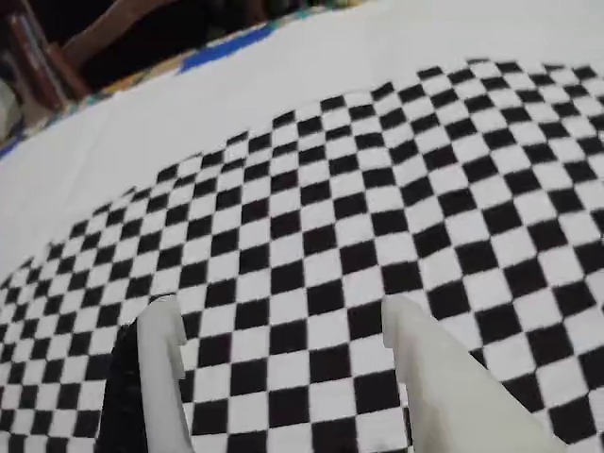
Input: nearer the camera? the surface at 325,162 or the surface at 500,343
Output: The surface at 500,343.
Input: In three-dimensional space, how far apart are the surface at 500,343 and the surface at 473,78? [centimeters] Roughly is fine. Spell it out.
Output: Twenty-two centimetres.
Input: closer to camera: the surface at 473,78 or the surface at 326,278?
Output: The surface at 326,278.
